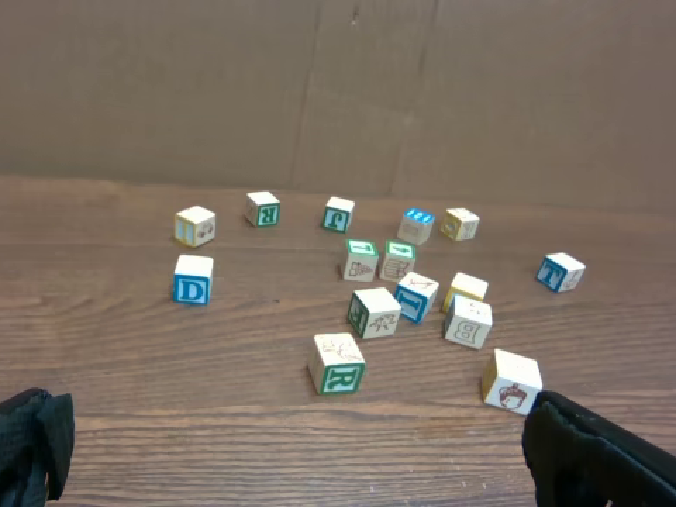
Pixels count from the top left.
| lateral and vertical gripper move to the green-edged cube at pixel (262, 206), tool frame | Left: 2.2 cm, down: 10.7 cm. |
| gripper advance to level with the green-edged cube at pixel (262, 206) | 41.8 cm. |
